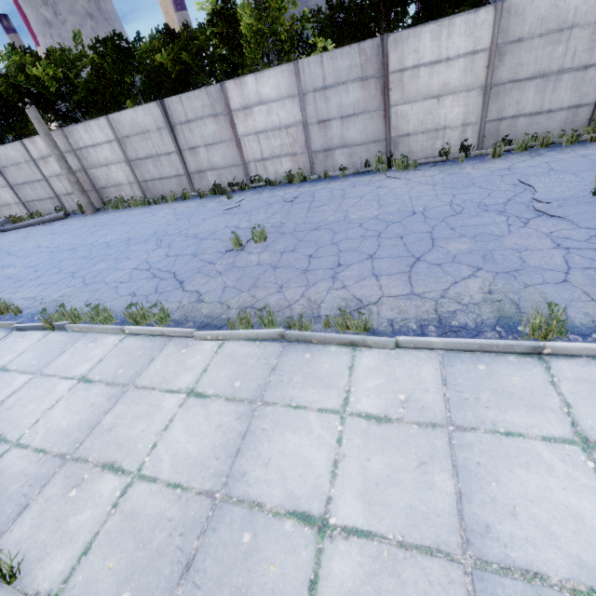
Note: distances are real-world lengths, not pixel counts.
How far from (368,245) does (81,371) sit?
554 cm

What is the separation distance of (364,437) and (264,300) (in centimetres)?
297

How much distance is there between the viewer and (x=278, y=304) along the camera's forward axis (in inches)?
200

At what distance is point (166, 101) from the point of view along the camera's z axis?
12.0m

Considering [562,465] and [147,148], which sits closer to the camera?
[562,465]

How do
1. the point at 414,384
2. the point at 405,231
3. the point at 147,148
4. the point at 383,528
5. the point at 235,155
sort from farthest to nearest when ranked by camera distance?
the point at 147,148 > the point at 235,155 > the point at 405,231 > the point at 414,384 > the point at 383,528

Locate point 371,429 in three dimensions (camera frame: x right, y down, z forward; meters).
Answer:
(0.72, 1.30, 2.94)

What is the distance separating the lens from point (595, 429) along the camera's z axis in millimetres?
2539

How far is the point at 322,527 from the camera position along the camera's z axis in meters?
2.37

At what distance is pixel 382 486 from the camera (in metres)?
2.52

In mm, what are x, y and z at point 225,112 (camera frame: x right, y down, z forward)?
(-2815, -7247, 11625)

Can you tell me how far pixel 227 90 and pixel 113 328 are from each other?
10.2m

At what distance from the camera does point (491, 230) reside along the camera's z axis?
565 centimetres

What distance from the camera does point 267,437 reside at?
10.2 feet

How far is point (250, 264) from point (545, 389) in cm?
530

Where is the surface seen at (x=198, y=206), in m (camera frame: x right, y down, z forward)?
(-3.96, -3.66, 11.90)

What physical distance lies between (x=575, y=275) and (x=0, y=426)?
8154 millimetres

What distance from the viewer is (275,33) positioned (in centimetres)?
1072

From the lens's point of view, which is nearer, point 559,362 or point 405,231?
point 559,362

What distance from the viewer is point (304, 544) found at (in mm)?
2301

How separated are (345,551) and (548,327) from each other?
9.83 feet

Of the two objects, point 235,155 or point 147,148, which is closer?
point 235,155

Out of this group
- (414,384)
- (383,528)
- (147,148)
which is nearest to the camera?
(383,528)
